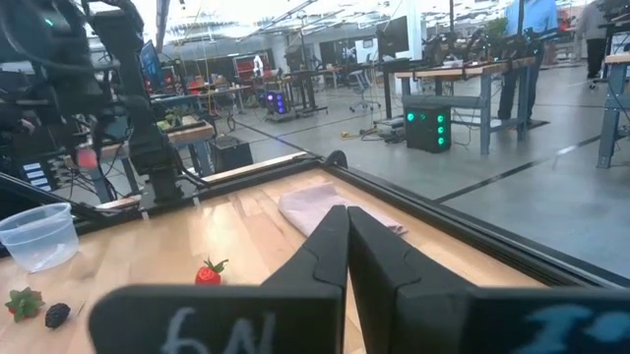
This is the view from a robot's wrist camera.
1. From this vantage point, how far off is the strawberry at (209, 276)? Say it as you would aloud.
four hundred eight millimetres
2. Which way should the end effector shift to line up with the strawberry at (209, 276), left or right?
left
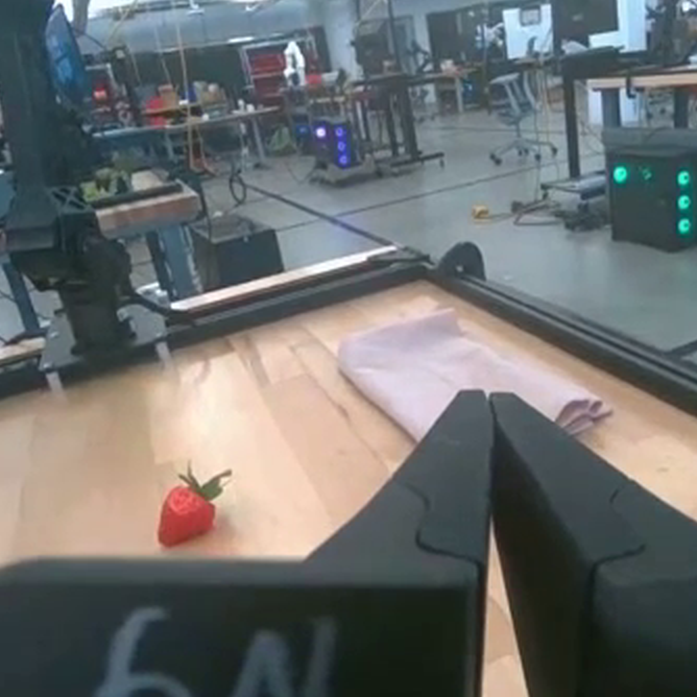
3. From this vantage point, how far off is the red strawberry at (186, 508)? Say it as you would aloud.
four hundred seven millimetres
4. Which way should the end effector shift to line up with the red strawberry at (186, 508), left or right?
left
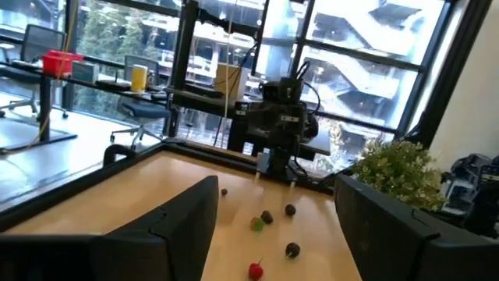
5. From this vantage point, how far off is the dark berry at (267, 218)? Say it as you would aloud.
five hundred twenty-six millimetres
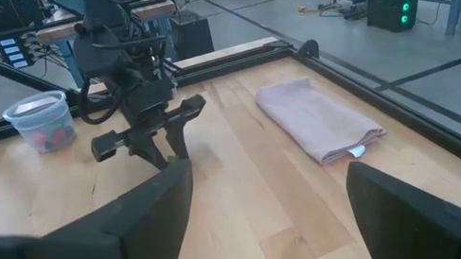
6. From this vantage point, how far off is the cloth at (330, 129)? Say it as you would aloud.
four hundred seventy-two millimetres
